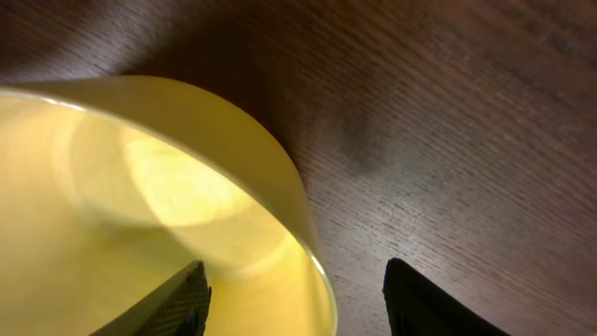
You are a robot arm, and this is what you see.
**Question:** I'm trying to aim at the yellow bowl at (150, 180) — tell me the sideways and up/down shift. Reply in plain English.
**Answer:** Needs 0.056 m to the left and 0.017 m up to point at the yellow bowl at (150, 180).

**Question:** From the fingertips, how far forward (along the gripper axis) is the yellow bowl at (150, 180)? Reply in plain English.
**Answer:** Approximately 0.030 m.

